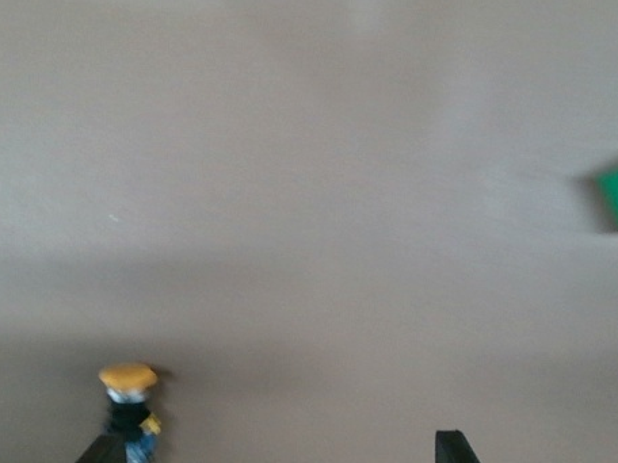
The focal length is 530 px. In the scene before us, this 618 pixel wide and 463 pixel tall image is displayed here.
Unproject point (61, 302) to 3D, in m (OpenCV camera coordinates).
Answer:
(-0.197, 0.057, 0.418)

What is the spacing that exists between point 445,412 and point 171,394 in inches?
8.50

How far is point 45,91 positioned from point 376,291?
30.5 centimetres

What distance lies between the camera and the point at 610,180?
37.8 cm

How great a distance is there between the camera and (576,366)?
1.299 feet

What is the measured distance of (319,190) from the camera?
40.8 cm

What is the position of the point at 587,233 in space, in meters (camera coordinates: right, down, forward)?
(0.213, 0.002, 0.396)

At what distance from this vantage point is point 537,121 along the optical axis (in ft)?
1.31

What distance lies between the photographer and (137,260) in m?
0.42

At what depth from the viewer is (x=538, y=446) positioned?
1.304ft

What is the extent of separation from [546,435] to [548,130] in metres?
0.23

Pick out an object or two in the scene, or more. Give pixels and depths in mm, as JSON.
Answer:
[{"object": "toy figurine", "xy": [132, 410], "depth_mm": 399}]

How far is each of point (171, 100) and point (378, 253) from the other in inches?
7.92

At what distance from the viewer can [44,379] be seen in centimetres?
41.9

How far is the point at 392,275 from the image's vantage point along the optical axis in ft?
1.33
